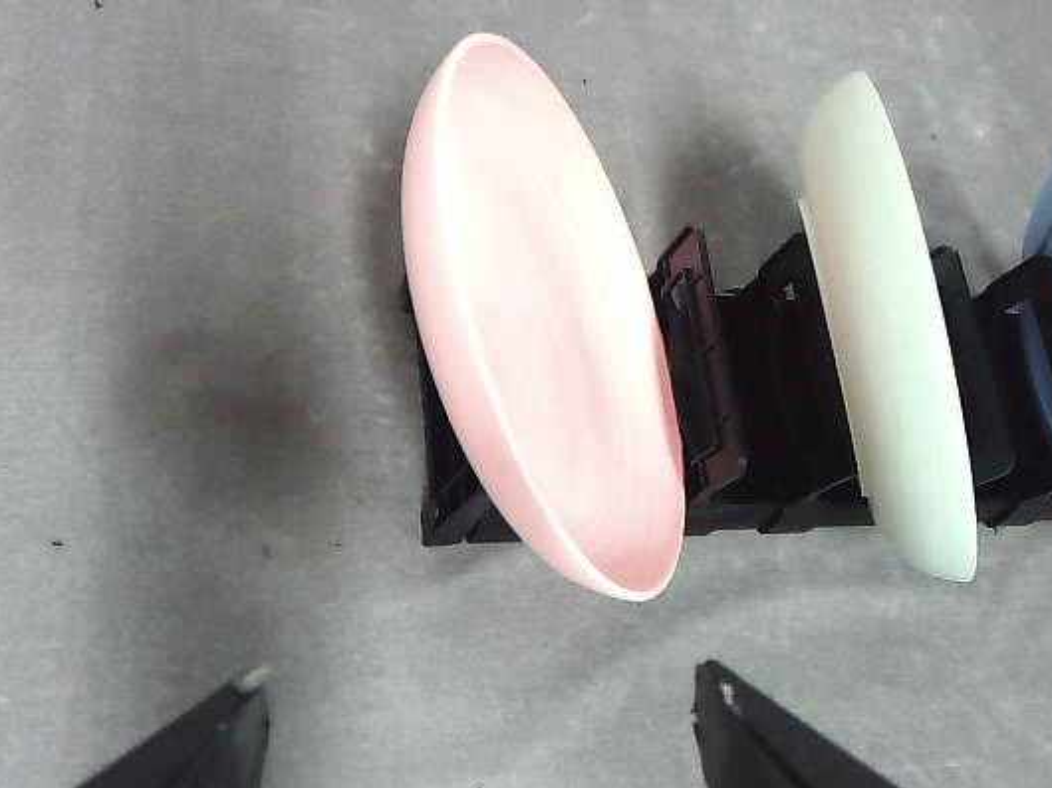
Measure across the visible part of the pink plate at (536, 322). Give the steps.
True span ≈ 17.6 cm
Opposite edges: (464, 40), (606, 591)
Span in pixels = √((606 − 464)² + (591 − 40)²) = 569 px
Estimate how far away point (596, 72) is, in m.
0.485
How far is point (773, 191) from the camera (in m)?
0.494
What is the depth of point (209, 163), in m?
0.399
